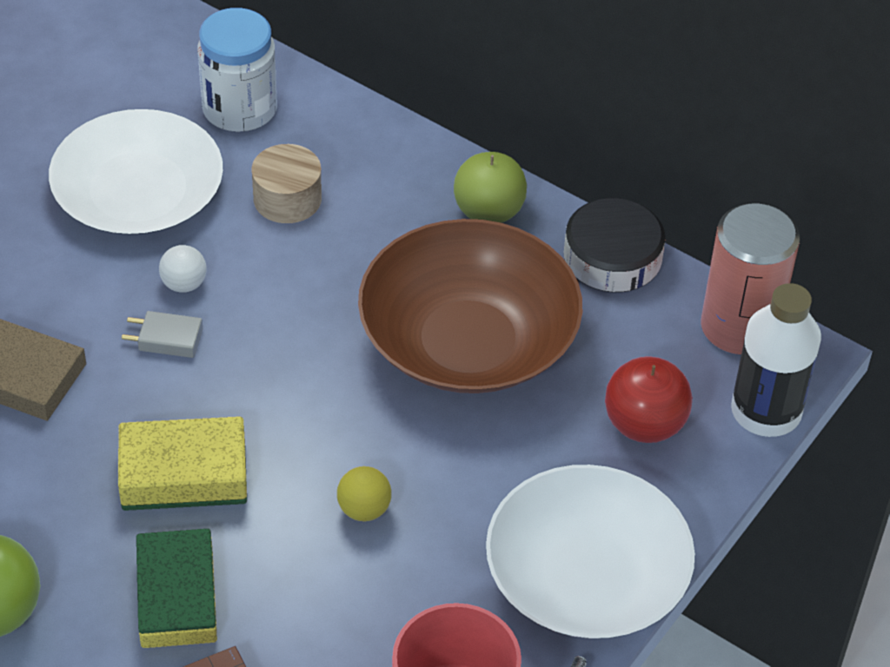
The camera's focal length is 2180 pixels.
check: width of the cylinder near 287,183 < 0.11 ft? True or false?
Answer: false
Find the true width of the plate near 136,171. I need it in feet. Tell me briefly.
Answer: Best guess: 0.5 ft.
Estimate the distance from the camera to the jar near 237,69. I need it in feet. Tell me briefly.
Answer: Roughly 6.3 ft.
